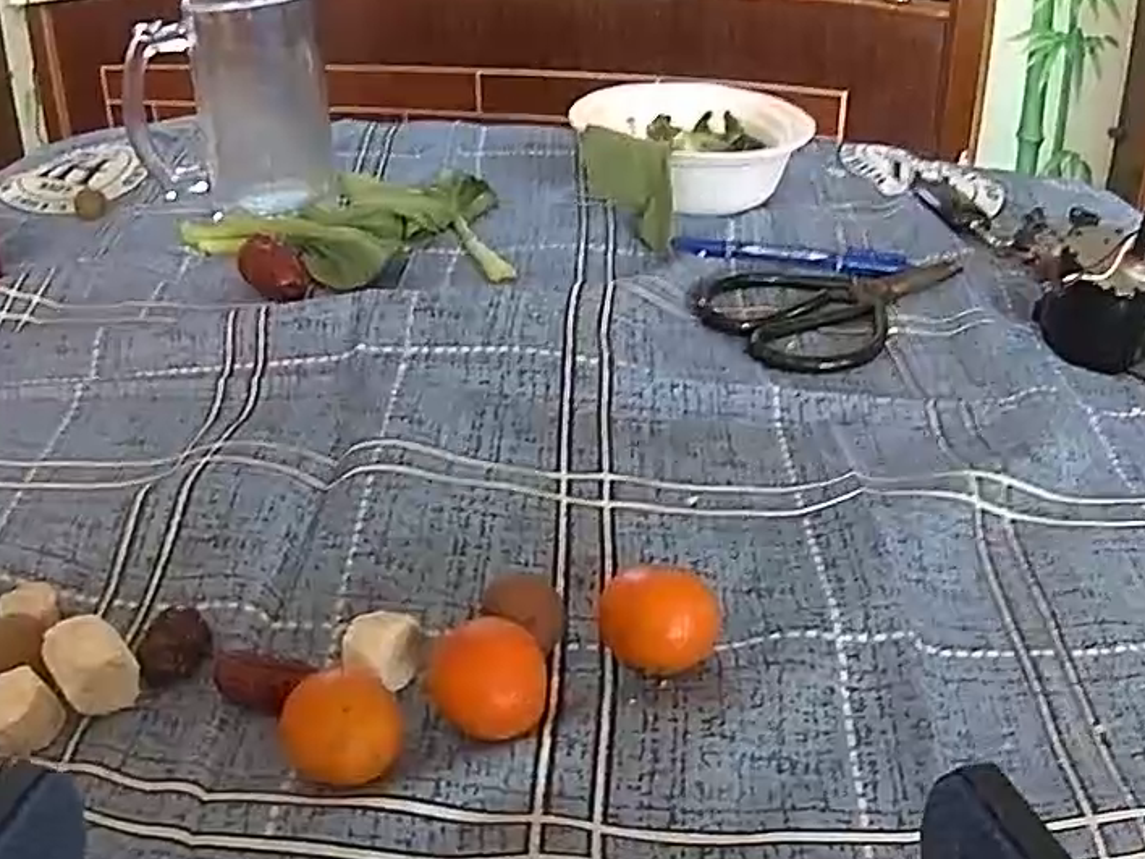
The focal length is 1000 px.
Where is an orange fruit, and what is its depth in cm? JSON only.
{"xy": [487, 672], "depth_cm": 26.1}
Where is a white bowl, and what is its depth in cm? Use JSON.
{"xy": [712, 183], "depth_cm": 54.5}
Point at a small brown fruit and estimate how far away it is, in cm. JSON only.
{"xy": [253, 680], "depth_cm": 27.6}
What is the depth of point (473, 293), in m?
0.44
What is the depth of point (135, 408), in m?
0.42
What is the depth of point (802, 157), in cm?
64.3
